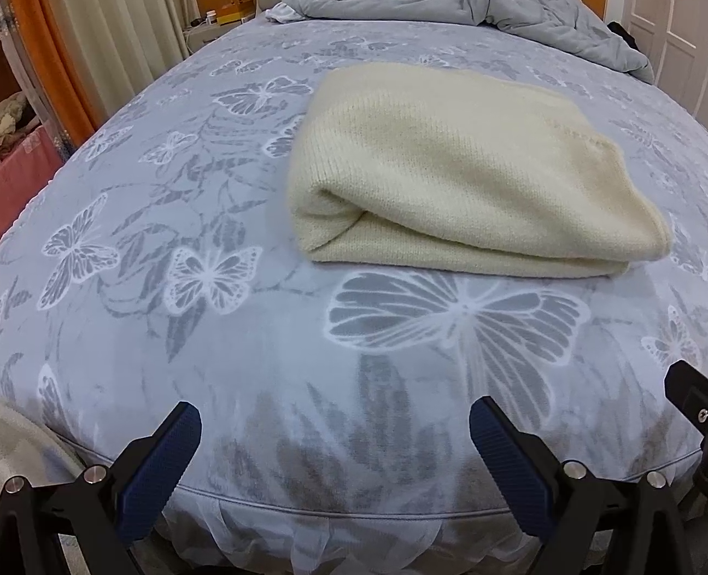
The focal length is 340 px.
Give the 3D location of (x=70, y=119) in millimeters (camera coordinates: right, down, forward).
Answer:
(-1025, -645, 788)

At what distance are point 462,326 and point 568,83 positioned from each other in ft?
1.855

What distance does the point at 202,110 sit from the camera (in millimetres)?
335

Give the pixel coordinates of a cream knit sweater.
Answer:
(459,172)

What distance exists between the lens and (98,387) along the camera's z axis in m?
0.136

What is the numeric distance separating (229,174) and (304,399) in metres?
0.183

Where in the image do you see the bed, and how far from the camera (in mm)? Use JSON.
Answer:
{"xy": [235, 342], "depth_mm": 149}

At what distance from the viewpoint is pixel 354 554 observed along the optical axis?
10.0cm

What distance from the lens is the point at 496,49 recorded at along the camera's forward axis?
0.526 metres

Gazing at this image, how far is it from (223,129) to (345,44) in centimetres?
38.0

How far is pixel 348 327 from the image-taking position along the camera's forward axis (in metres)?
0.152

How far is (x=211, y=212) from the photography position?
0.682 feet

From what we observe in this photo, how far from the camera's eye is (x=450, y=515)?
0.103 m

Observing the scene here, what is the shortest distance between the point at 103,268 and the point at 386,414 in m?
0.209

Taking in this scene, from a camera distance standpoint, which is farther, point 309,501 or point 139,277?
point 139,277

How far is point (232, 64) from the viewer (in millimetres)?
480

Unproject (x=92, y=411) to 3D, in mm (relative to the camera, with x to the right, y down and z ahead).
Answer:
(-136, 64, 127)

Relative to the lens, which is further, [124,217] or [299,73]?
[299,73]

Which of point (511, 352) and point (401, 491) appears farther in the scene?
point (511, 352)
